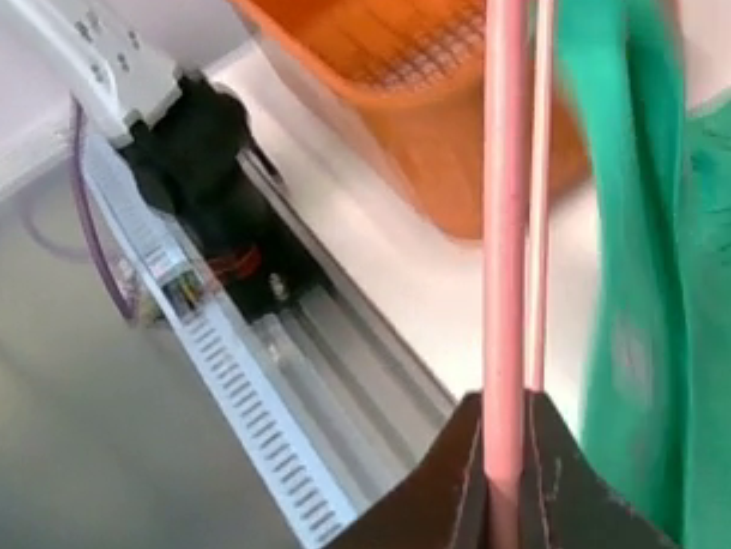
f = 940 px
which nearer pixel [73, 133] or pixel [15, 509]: pixel [15, 509]
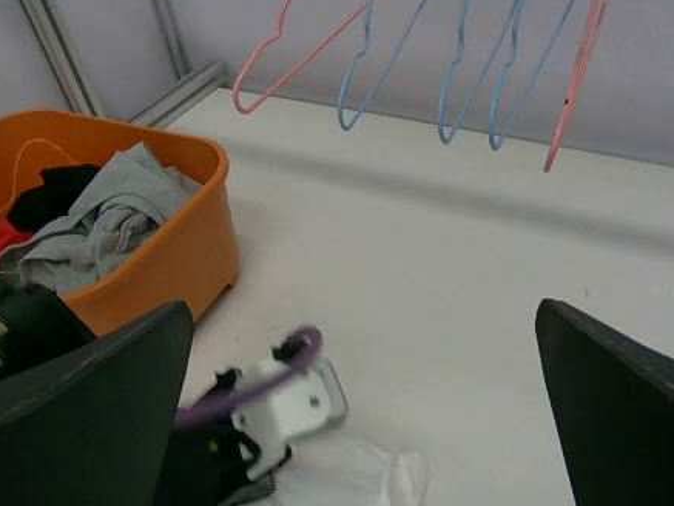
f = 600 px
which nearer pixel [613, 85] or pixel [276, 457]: pixel [276, 457]
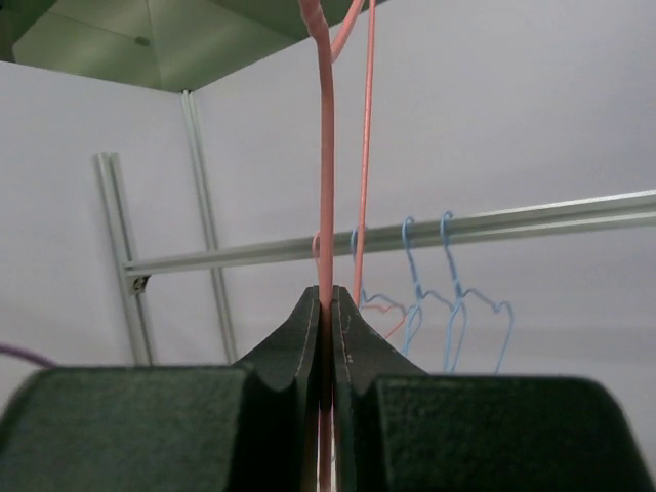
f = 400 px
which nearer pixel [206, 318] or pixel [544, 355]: pixel [544, 355]
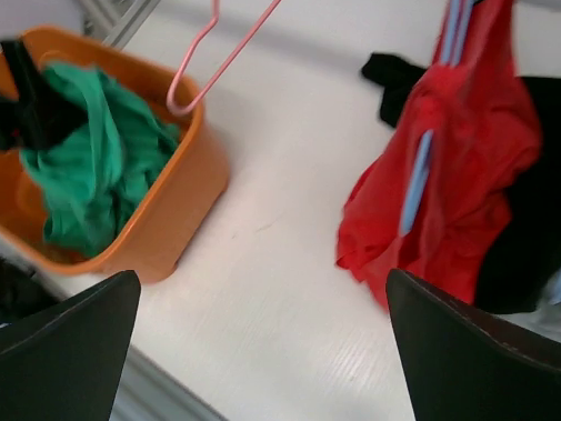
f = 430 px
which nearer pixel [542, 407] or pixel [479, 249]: pixel [542, 407]
